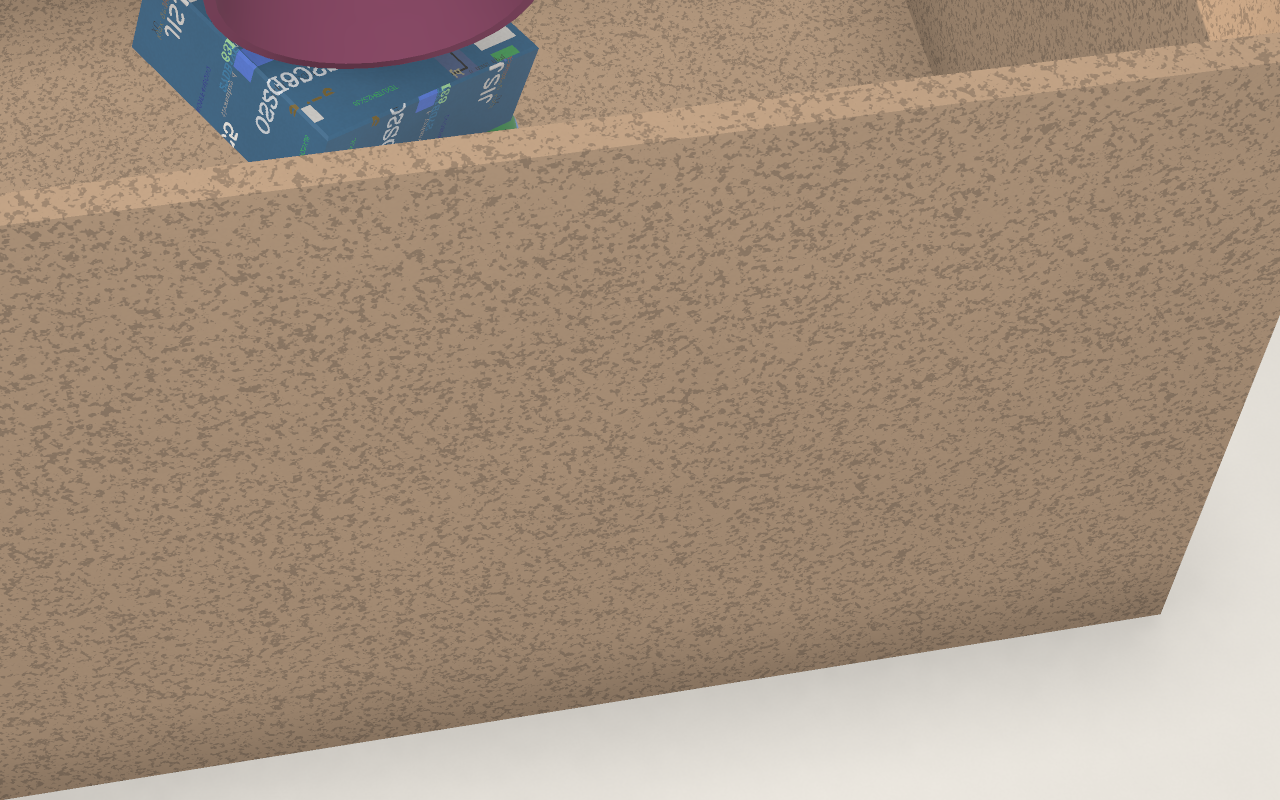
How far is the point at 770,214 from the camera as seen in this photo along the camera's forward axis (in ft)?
1.514

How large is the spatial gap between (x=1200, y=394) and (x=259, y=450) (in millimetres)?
225

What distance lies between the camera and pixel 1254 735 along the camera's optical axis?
61.2 cm

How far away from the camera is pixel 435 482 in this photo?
1.688ft

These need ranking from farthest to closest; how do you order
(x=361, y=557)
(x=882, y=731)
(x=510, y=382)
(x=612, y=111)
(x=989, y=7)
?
(x=612, y=111), (x=989, y=7), (x=882, y=731), (x=361, y=557), (x=510, y=382)

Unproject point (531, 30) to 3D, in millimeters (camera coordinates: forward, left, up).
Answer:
(761, 36, 124)

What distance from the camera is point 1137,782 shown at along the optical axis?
60.3cm

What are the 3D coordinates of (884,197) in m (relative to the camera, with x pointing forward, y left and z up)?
(0.464, -0.050, 0.041)

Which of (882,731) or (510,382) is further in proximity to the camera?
(882,731)

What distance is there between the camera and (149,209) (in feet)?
1.395

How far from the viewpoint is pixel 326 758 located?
60.1 centimetres

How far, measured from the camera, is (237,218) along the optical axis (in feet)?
1.417

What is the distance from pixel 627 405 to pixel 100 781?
192mm

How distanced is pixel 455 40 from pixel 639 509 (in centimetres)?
15.2

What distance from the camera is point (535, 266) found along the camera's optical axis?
18.12 inches

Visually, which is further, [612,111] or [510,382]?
[612,111]

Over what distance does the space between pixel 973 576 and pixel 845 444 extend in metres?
0.082

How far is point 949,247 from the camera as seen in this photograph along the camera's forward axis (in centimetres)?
48.2

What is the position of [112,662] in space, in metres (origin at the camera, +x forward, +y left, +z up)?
(0.549, 0.128, -0.064)

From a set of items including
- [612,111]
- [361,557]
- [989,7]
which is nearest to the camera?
[361,557]

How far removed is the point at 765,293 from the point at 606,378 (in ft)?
0.134

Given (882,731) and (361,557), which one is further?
(882,731)

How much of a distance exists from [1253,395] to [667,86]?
0.213m
